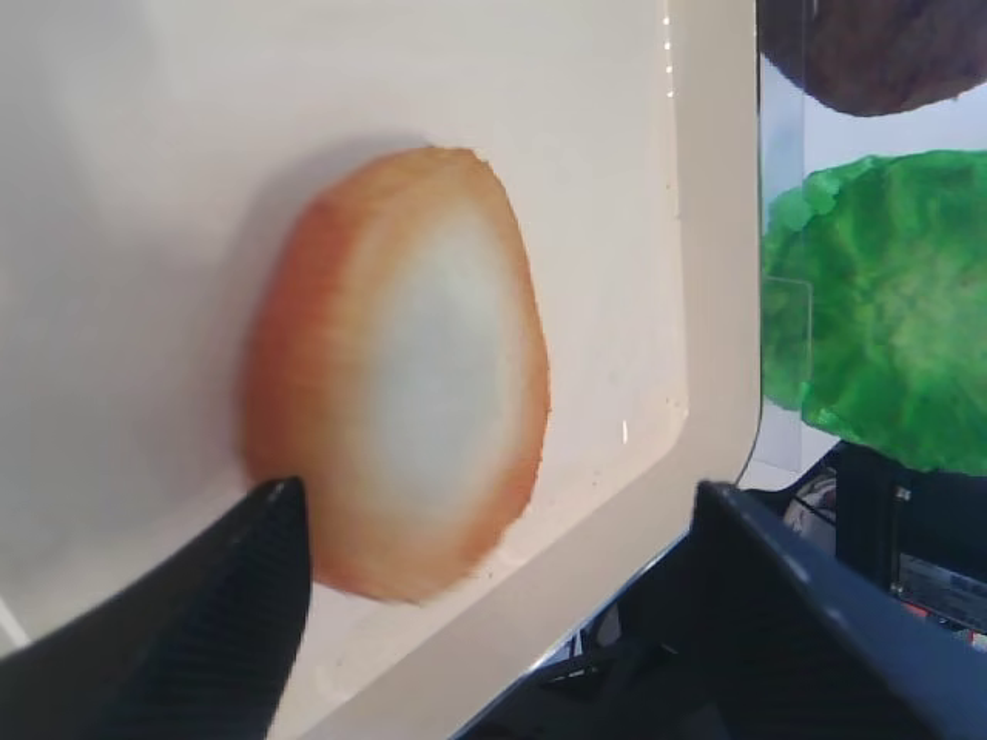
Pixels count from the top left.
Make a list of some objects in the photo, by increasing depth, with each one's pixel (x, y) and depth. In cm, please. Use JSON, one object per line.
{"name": "white plastic bin", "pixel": [159, 158], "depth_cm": 14.0}
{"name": "dark brown object", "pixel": [856, 57], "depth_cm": 22.2}
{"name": "clear plastic container", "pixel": [870, 113], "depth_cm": 22.6}
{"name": "green plastic object", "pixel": [875, 269], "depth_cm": 26.8}

